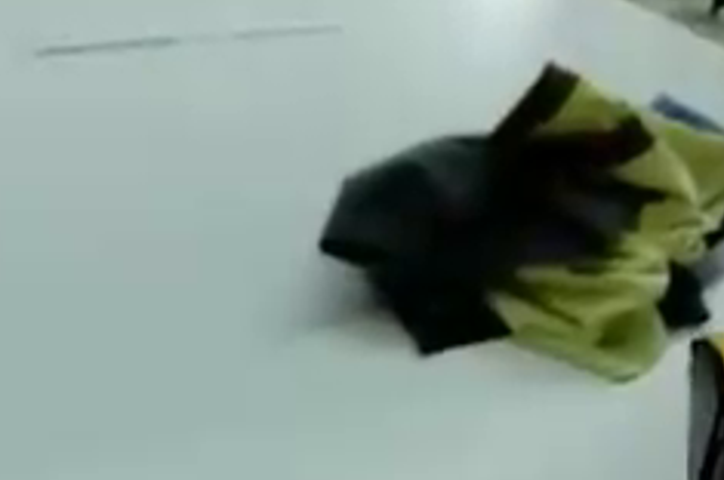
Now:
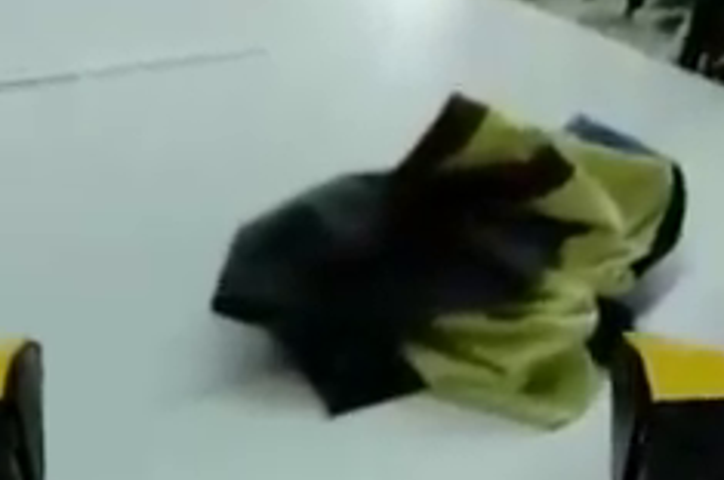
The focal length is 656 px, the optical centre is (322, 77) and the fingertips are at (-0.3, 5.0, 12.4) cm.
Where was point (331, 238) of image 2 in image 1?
[435, 193]
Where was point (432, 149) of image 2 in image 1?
[526, 114]
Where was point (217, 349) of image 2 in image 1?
[318, 289]
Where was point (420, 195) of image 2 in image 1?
[514, 158]
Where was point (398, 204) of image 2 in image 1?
[495, 166]
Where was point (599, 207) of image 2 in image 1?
[675, 177]
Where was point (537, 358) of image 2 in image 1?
[611, 313]
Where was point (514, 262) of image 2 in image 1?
[595, 222]
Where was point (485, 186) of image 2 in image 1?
[573, 151]
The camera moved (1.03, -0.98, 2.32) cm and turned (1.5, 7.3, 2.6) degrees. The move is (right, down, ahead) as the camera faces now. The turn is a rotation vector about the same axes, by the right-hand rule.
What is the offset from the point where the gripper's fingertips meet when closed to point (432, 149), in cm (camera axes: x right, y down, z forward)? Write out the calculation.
Match in image 1: (526, 114)
Lens distortion: small
Without the rotation = (526, 114) rotated by (-1.5, -7.3, -2.6) degrees = (439, 123)
Disparity in y = 123 − 149 = -26 px
Pixels from centre = 123 − 77 = 46 px
Depth = (focal length × move down − pixels from centre × move ahead) / disparity = (656 × (-0.98) − 46 × 2.32) / (-26) = (-642.88 − 106.72) / (-26) = -749.6 / (-26) = 28.8 cm
Right of the camera = (x − centre x) × depth / focal length = (432 − 322) × 28.8 / 656 = 4.8 cm
Down from the camera = (y − centre y) × depth / focal length = (149 − 77) × 28.8 / 656 = 3.2 cm
Offset = (right, down, depth) − fingertips = (4.8, 3.2, 28.8) − (-0.3, 5.0, 12.4) = (5.1, -1.8, 16.4) cm
If I closed now, would that point be between the fingertips? no
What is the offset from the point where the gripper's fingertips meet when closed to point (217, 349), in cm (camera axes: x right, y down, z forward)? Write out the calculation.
Match in image 1: (318, 289)
Lens distortion: too large to triangulate
Depth by eye ≈ 26.2 cm
Right of the camera ≈ -4.5 cm
Down from the camera ≈ 11.7 cm
Offset = (right, down, depth) − fingertips = (-4.5, 11.7, 26.2) − (-0.3, 5.0, 12.4) = (-4.2, 6.7, 13.8) cm
If I closed now, would that point be between the fingertips? no
